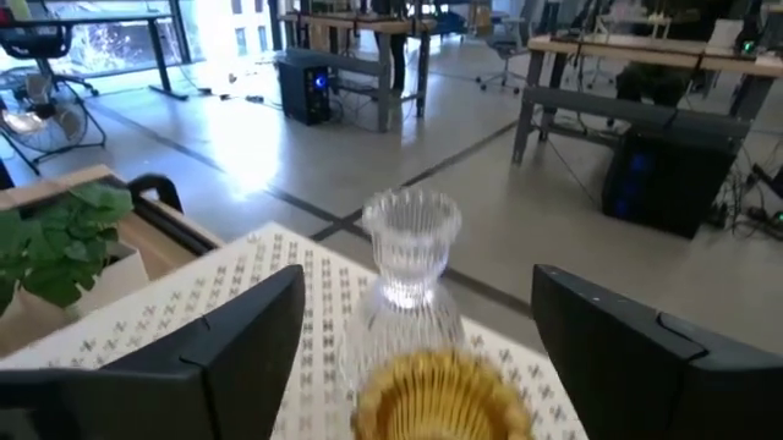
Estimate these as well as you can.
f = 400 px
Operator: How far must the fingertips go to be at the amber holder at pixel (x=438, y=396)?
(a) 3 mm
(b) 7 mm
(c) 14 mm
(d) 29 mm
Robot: d
